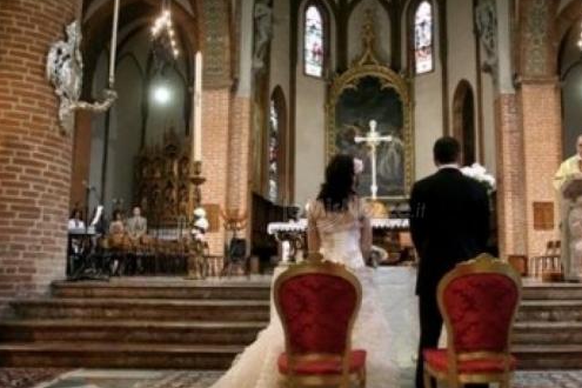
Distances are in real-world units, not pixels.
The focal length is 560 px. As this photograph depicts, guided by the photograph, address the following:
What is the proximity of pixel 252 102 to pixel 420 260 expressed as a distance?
9.33m

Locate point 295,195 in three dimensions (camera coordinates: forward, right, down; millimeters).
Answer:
(16521, 163, 59)

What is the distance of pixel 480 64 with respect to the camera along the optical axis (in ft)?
48.0

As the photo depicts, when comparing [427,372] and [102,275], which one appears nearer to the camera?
[427,372]

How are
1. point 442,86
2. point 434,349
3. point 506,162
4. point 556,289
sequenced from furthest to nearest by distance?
point 442,86, point 506,162, point 556,289, point 434,349

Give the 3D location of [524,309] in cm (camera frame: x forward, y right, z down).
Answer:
(518, 227, 112)

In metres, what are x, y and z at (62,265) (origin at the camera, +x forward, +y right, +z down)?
(6.42, -2.49, 0.79)

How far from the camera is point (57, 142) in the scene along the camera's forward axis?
6308 millimetres

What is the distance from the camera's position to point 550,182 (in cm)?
1073

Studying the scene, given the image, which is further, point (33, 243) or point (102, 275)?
point (102, 275)

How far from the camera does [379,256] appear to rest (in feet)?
11.5

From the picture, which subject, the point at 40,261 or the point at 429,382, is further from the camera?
the point at 40,261

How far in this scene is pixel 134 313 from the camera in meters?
5.71

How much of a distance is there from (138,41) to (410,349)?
15.9 m

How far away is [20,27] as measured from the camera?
19.9 feet

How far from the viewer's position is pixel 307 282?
9.25 feet

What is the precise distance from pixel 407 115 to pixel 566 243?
430 inches

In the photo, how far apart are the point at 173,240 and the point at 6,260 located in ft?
19.7

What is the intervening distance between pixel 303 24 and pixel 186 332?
46.0ft

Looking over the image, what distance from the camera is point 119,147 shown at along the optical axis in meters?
17.7

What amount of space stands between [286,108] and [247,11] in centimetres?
483

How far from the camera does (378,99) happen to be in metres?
17.3

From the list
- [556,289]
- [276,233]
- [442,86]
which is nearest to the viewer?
[556,289]
